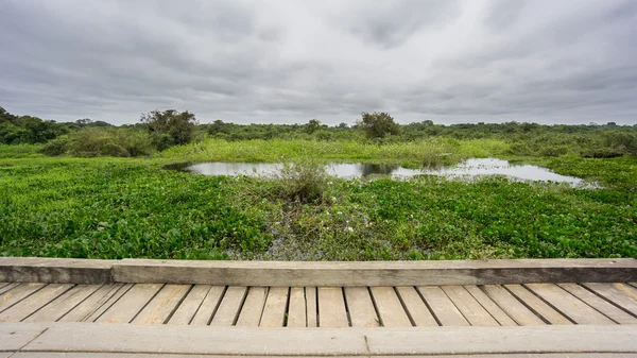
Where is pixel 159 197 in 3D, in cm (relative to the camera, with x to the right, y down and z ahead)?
(-340, 39, 626)

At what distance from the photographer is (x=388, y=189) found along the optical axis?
735 centimetres

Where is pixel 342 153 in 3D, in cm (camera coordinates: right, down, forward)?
(161, -172, 1966)

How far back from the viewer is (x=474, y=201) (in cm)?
600

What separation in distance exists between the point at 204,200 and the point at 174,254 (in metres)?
2.57

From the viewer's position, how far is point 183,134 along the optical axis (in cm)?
2300

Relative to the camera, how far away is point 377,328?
1530 millimetres

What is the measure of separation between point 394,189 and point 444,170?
6021 mm

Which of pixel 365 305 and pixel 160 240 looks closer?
pixel 365 305

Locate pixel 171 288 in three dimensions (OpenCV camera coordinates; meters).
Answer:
(-1.08, 0.80, 2.14)

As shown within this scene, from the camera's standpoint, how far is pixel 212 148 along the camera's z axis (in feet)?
62.4

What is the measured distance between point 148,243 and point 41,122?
28.9 metres

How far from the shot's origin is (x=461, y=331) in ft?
4.98

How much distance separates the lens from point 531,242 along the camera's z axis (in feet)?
12.6

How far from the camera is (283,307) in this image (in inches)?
76.0

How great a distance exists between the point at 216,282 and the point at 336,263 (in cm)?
90

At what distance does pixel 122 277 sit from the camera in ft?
7.18

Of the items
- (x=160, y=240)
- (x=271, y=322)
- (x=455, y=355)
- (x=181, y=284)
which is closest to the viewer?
(x=455, y=355)

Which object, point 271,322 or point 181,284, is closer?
point 271,322

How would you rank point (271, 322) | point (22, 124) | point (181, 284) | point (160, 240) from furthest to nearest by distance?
1. point (22, 124)
2. point (160, 240)
3. point (181, 284)
4. point (271, 322)

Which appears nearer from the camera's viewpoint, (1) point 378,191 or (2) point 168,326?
(2) point 168,326

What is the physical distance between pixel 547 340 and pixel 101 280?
9.42 ft

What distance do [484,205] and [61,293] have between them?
6.23 metres
